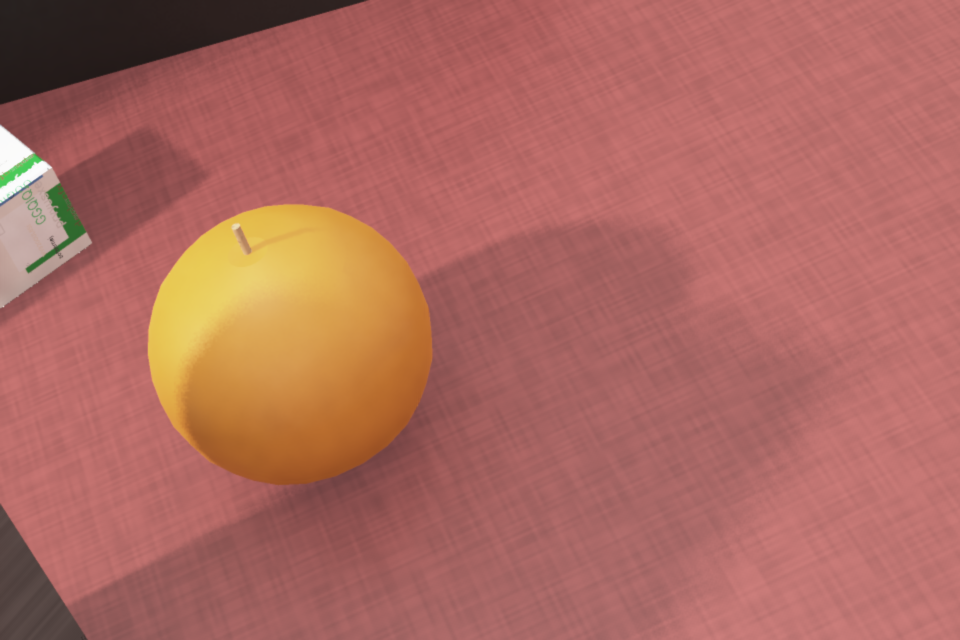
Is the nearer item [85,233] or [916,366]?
[916,366]

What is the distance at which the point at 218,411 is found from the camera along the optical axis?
651 mm

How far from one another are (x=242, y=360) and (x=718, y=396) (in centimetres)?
14.0

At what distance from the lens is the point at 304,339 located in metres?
0.643

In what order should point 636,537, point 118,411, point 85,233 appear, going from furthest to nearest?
point 85,233, point 118,411, point 636,537

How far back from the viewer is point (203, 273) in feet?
2.160

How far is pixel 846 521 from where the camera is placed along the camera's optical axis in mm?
631

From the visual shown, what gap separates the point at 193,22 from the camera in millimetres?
861

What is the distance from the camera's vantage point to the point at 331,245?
658 millimetres

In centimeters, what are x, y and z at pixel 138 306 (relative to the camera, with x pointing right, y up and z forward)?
(-11.4, 0.5, 77.5)

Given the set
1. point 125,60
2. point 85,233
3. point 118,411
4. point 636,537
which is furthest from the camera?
point 125,60

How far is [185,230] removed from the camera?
79.6 cm

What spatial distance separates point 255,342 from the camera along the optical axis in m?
0.643

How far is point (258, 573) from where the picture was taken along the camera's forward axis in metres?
0.676

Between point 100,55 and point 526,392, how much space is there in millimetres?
260

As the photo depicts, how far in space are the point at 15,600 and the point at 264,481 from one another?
9.9 centimetres

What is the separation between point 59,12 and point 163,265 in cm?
12.5

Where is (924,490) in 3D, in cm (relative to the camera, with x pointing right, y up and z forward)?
(12.1, -4.7, 63.2)

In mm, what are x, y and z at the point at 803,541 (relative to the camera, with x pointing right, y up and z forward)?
(88, -60, 631)

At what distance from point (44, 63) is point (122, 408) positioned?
0.184m

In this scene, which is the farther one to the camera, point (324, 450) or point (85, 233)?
point (85, 233)

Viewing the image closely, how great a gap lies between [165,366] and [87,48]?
241 millimetres

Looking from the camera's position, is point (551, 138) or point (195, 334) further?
point (551, 138)
